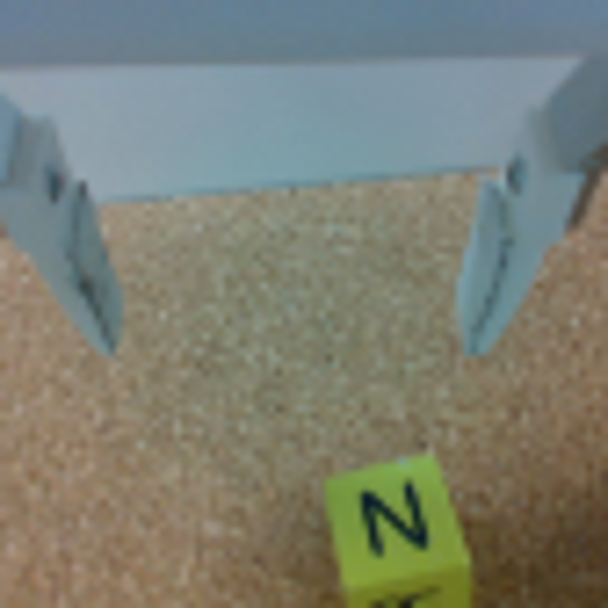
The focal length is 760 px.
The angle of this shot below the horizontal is 45 degrees.
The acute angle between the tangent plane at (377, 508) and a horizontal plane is 1 degree.
